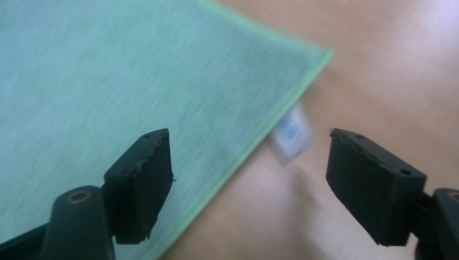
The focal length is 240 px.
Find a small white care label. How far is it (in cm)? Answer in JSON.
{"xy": [290, 135], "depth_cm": 13.4}
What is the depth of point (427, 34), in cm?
16.3
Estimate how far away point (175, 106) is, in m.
0.14
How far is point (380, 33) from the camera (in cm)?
16.4
